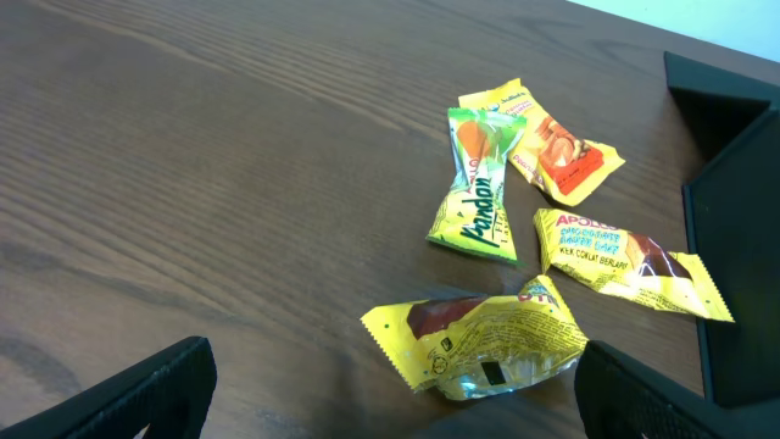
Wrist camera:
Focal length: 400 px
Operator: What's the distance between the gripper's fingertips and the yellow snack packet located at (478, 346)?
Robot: Distance is 0.098 metres.
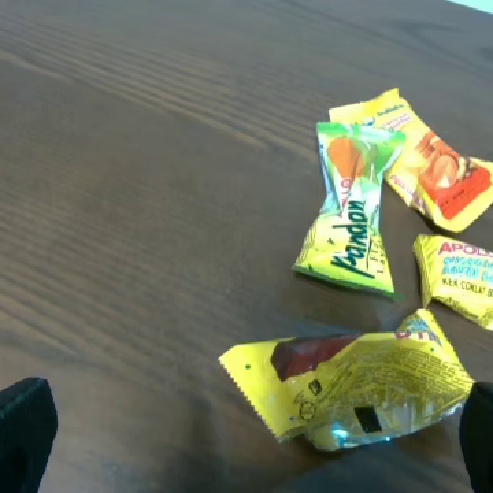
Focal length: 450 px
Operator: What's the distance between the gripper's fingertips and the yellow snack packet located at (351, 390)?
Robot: Distance is 0.099 metres.
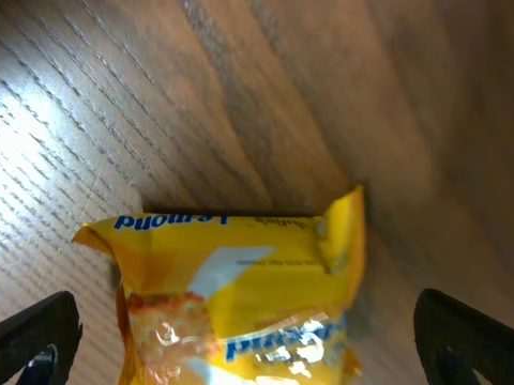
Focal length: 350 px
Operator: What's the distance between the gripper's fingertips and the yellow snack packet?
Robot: Distance is 0.019 metres.
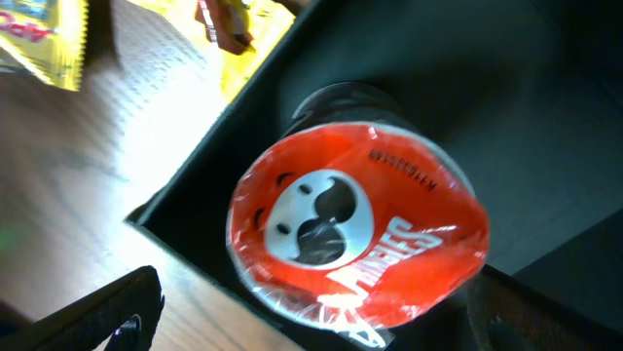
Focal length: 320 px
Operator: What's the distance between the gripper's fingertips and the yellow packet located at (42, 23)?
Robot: Distance is 0.181 metres.
